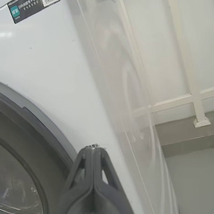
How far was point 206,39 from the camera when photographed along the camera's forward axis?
0.97 m

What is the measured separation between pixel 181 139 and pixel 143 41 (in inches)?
17.45

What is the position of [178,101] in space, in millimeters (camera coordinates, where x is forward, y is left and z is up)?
(1009, -301, 23)

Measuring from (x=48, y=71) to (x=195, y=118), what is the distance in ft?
3.02

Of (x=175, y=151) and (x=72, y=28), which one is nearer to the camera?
(x=72, y=28)

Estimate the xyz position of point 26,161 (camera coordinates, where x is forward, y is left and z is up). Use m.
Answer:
(0.309, 0.113, -0.078)

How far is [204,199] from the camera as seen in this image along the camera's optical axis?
77.0 centimetres

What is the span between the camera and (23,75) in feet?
0.94

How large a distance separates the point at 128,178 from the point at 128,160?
24 mm

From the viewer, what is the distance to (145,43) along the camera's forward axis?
0.99m

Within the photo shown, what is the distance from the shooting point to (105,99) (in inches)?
11.45

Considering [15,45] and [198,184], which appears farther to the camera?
[198,184]

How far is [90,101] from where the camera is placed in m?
0.28

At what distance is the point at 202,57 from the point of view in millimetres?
1003

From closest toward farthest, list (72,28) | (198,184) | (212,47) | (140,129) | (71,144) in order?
(72,28) → (71,144) → (140,129) → (198,184) → (212,47)

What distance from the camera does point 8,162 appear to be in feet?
1.31

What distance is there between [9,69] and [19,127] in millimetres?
79
